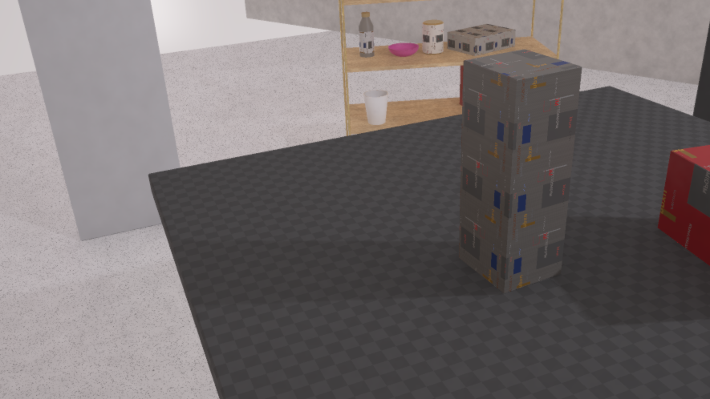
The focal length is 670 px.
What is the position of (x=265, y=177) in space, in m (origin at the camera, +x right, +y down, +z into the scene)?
(-0.119, -0.029, 0.889)

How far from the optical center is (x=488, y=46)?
2.37m

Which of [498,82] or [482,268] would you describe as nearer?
[498,82]

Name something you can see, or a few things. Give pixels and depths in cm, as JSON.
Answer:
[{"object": "box", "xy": [516, 165], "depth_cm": 56.8}]

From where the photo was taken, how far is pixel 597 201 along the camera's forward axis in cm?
78.2

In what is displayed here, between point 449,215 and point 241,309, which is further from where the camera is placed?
point 449,215

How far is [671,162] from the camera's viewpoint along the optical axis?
682mm

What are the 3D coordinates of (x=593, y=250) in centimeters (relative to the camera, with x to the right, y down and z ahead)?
(24.2, 5.2, 68.6)

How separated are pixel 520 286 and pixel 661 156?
38.5 centimetres

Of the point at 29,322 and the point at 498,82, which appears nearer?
the point at 498,82

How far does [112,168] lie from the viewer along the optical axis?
2.18 metres

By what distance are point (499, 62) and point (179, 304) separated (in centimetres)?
149.6

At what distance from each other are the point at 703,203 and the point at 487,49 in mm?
1818

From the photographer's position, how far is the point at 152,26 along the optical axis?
2.05m

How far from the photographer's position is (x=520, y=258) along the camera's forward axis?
61.5 cm

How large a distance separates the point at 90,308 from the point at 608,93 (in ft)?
4.82

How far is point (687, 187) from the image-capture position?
0.66m

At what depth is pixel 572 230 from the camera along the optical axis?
72.4cm
